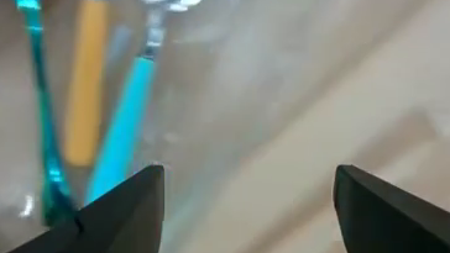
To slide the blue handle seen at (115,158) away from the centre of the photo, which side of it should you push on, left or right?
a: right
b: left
a

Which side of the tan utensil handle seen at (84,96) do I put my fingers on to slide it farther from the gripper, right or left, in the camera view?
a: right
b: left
a

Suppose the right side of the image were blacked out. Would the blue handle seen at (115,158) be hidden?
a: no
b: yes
a

